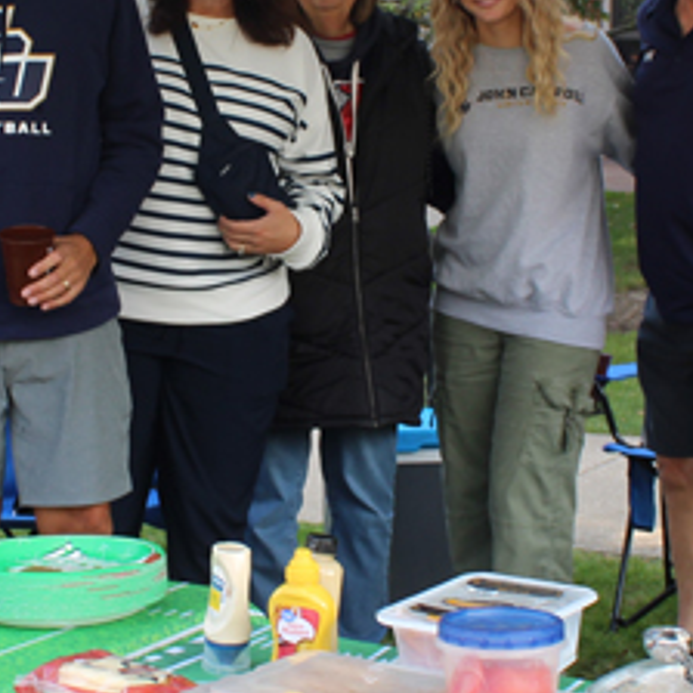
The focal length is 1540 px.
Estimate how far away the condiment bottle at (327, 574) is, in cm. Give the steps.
Opposite edges: (308, 534), (338, 618)
True size ≈ 11.4 cm
Size in pixels = √((338 - 308)² + (618 - 534)²) = 89 px
Depth = focal length × true size / size in pixels = 1540 × 11.4 / 89 = 197.3 cm
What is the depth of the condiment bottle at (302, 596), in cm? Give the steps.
Opposite edges: (300, 547), (313, 651)
True size ≈ 12.9 cm
Size in pixels = √((313 - 300)² + (651 - 547)²) = 105 px
Depth = focal length × true size / size in pixels = 1540 × 12.9 / 105 = 189.2 cm
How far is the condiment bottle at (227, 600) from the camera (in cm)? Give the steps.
Opposite edges: (227, 542), (227, 673)
True size ≈ 16.9 cm
Size in pixels = 673 - 542 = 131 px
Depth = focal length × true size / size in pixels = 1540 × 16.9 / 131 = 198.7 cm
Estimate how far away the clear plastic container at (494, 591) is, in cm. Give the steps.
Opposite edges: (377, 619), (581, 622)
True size ≈ 25.3 cm
Size in pixels = √((581 - 377)² + (622 - 619)²) = 204 px
Depth = focal length × true size / size in pixels = 1540 × 25.3 / 204 = 191.0 cm
